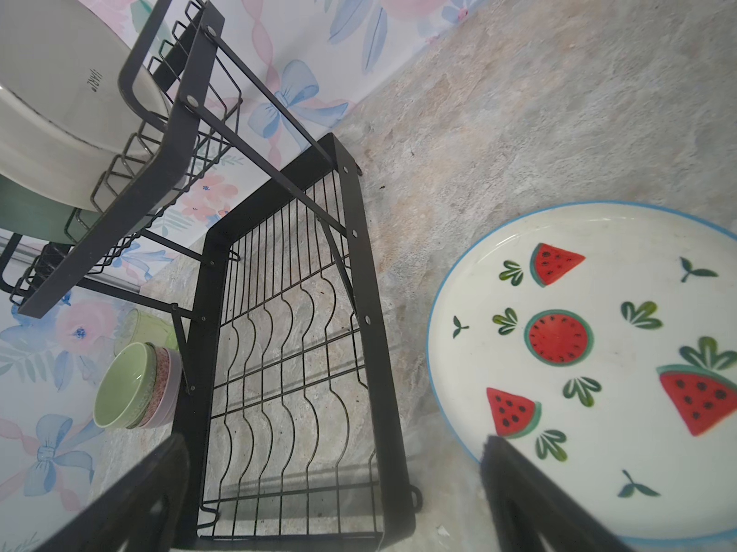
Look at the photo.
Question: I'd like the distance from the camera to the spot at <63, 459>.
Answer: ~58.8 centimeters.

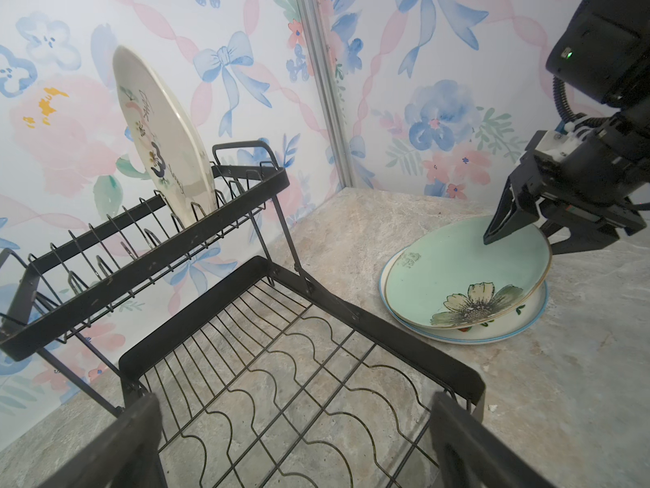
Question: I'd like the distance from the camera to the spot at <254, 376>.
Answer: ~36.2 centimeters.

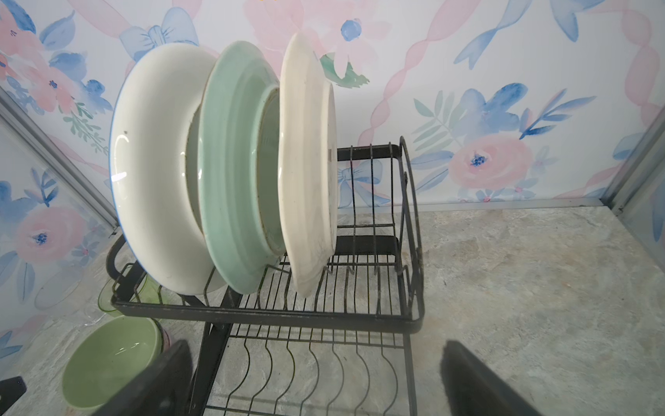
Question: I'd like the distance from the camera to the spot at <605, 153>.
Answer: ~49.7 centimeters.

